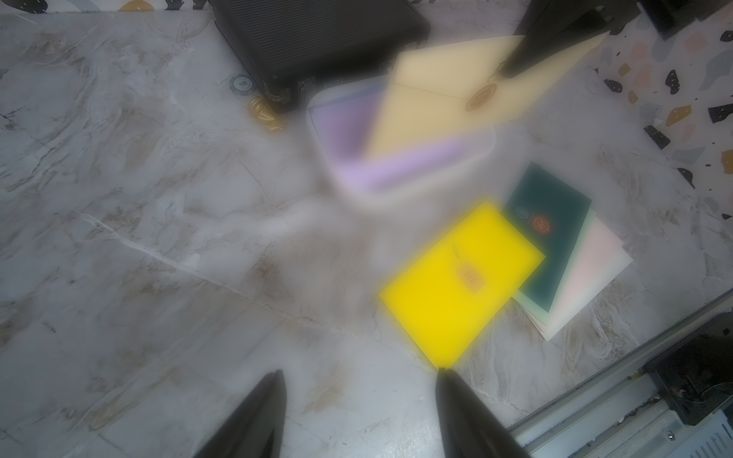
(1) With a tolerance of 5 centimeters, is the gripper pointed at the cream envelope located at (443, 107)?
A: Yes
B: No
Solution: B
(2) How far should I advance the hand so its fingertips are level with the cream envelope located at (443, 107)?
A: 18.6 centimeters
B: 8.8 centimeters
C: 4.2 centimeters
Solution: A
